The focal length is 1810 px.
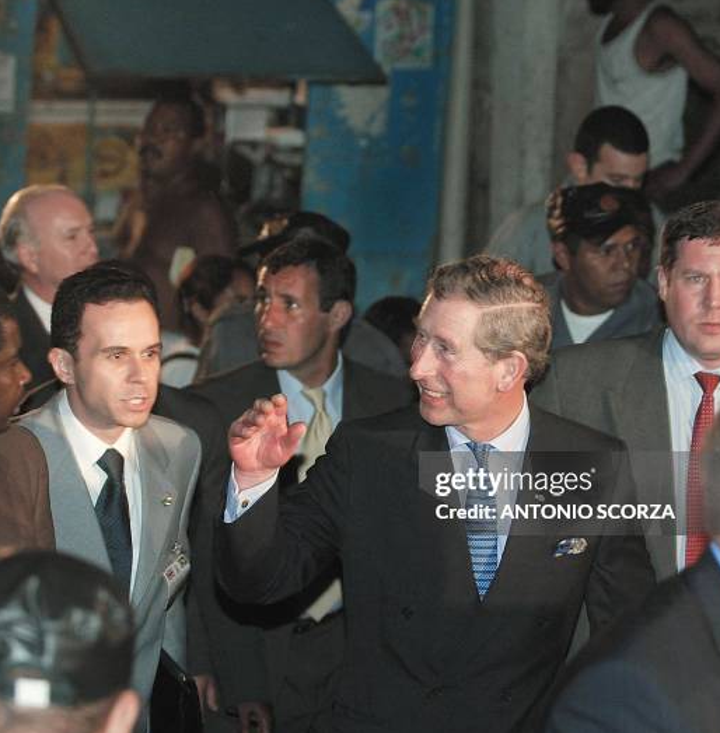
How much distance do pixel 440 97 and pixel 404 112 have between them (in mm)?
216

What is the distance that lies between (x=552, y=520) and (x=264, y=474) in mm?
721

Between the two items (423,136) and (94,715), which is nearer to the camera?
(94,715)

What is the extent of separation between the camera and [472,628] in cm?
411

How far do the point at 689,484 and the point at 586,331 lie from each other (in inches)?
59.0

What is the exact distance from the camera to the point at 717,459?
3.06 metres

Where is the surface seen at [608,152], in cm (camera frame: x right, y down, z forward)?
(97, -84, 708)

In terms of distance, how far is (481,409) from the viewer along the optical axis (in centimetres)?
429

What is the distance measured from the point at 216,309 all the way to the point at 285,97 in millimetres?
2505

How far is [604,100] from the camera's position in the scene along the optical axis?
8316 millimetres

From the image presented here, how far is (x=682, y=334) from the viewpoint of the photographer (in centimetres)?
485

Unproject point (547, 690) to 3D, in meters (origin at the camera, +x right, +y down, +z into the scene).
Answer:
(0.44, 0.75, 4.22)

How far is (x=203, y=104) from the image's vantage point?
9.28 metres

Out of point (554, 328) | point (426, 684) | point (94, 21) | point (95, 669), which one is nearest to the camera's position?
point (95, 669)

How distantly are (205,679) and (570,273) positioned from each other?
195 cm

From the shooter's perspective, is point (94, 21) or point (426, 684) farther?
point (94, 21)

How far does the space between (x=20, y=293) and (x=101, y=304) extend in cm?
159

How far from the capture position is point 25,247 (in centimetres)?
642

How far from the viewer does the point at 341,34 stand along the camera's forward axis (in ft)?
31.0

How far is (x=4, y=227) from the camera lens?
21.3 ft

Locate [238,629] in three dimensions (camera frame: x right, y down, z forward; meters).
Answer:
(-0.35, 0.75, 5.17)

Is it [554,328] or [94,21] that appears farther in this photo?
[94,21]

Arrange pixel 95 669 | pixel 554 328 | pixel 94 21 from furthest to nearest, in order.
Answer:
1. pixel 94 21
2. pixel 554 328
3. pixel 95 669
